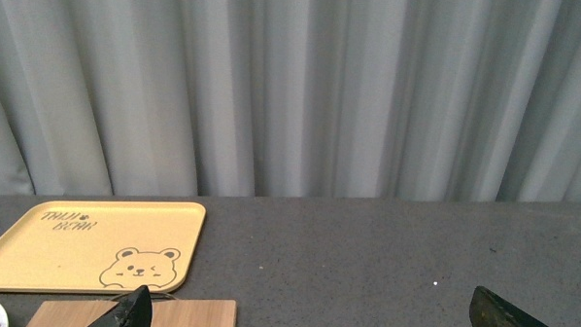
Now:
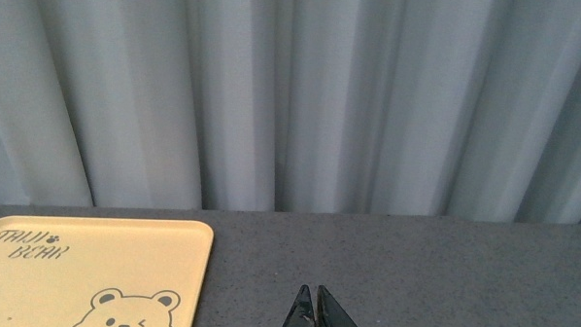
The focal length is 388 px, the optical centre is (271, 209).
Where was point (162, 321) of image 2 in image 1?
[167, 266]
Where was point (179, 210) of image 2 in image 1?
[180, 196]
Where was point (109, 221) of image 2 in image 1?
[126, 204]
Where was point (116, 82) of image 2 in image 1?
[132, 98]
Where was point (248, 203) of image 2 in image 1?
[233, 190]
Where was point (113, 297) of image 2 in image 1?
[131, 253]
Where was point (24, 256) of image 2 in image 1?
[64, 228]
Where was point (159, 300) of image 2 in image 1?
[165, 254]
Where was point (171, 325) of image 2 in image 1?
[174, 269]
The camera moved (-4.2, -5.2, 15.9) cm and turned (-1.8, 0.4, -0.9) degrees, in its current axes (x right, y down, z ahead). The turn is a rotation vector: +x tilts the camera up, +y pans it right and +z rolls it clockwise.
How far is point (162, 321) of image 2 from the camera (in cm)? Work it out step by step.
In image 1: (167, 266)
Lens distortion: small
Without the rotation = (167, 266) rotated by (1.8, -0.4, 0.9) degrees = (164, 252)
Disparity in y = 252 − 321 = -69 px
Pixels from centre = 252 − 209 = 43 px
Depth = (focal length × move down − pixels from centre × move ahead) ÷ disparity = (388 × (-5.2) − 43 × 15.9) ÷ (-69) = (-2017.6 − 683.7) ÷ (-69) = -2701.3 ÷ (-69) = 39.1 cm
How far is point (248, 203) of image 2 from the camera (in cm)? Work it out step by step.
In image 1: (233, 190)
Lens distortion: small
Without the rotation = (233, 190) rotated by (1.8, -0.4, 0.9) degrees = (231, 177)
Disparity in y = 177 − 203 = -26 px
Pixels from centre = 177 − 209 = -32 px
Depth = (focal length × move down − pixels from centre × move ahead) ÷ disparity = (388 × (-5.2) − (-32) × 15.9) ÷ (-26) = (-2017.6 − (-508.8)) ÷ (-26) = -1508.8 ÷ (-26) = 58.0 cm
